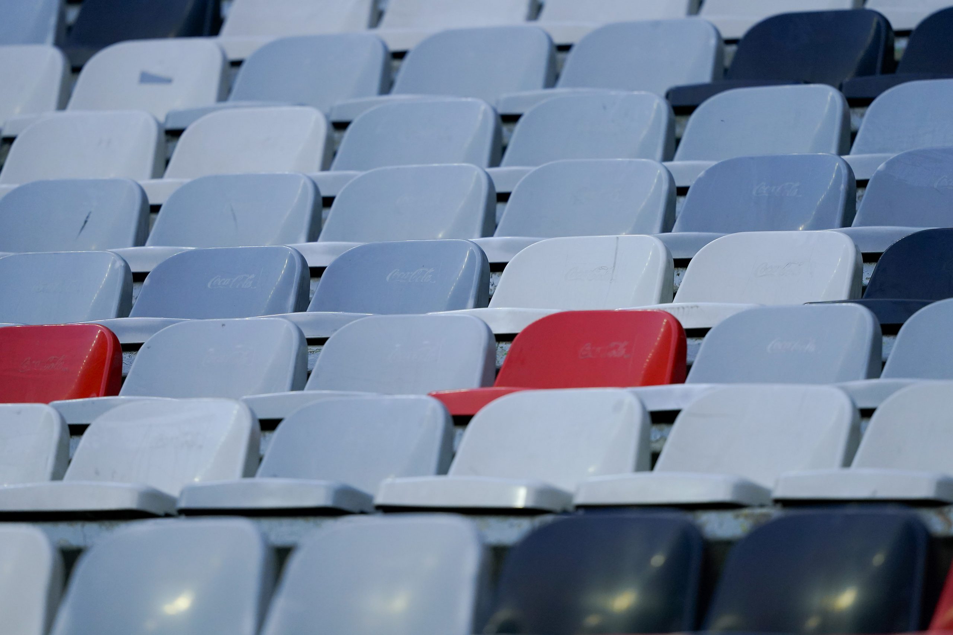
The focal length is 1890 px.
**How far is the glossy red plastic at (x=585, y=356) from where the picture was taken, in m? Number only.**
3.897

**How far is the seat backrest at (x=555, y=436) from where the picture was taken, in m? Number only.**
3.395

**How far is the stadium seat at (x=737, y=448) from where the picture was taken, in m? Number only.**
3.267

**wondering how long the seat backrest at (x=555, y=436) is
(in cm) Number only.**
34.8

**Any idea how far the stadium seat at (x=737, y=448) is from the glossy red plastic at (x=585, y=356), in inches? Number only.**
27.0

